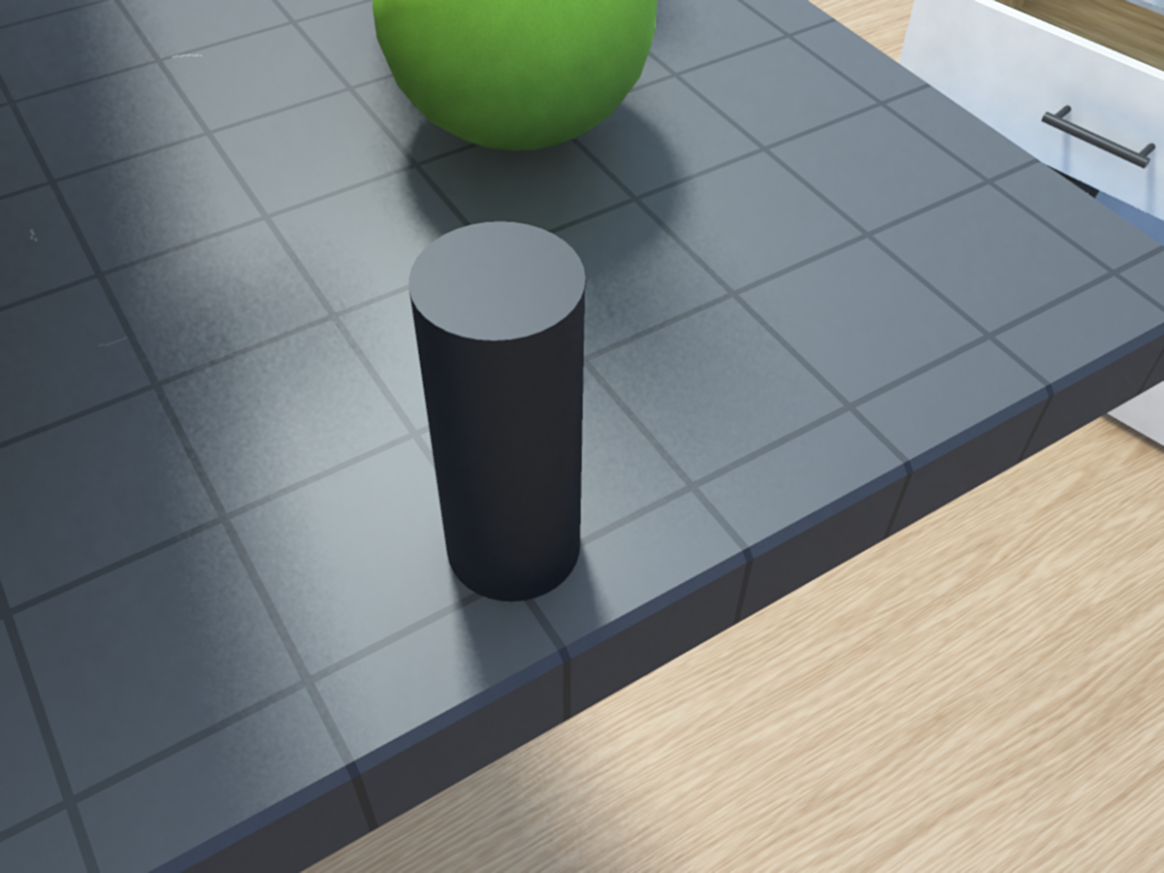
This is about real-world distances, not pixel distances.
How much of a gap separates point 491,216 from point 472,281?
132mm

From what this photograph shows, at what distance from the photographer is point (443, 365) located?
0.177 metres

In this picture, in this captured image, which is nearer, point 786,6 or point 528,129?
point 528,129

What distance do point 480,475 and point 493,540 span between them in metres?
0.019

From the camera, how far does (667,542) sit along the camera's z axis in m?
0.236

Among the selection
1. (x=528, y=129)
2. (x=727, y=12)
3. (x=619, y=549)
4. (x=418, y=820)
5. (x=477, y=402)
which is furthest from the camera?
(x=418, y=820)

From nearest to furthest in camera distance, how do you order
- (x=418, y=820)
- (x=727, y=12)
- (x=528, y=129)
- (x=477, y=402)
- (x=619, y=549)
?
(x=477, y=402) → (x=619, y=549) → (x=528, y=129) → (x=727, y=12) → (x=418, y=820)

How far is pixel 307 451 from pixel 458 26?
0.364 feet

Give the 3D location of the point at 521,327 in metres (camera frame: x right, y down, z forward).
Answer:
(-0.009, -0.017, 0.171)

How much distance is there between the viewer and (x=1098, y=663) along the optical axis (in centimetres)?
100.8

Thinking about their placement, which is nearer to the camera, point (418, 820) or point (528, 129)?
point (528, 129)

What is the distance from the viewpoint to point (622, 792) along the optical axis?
0.926 metres

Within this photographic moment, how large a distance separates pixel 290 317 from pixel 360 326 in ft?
0.059

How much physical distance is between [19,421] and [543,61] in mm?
151

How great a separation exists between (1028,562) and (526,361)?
1.014m

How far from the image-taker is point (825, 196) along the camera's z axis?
312 mm

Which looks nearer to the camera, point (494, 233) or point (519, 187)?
point (494, 233)

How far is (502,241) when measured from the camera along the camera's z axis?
0.184 meters

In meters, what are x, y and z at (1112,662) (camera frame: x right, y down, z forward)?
(0.478, 0.204, 1.009)

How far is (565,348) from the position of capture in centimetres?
17.8

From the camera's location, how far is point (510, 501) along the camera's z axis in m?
0.200

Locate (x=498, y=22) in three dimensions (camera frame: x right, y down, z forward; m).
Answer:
(-0.020, -0.101, 0.272)

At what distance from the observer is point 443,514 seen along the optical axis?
8.53 inches
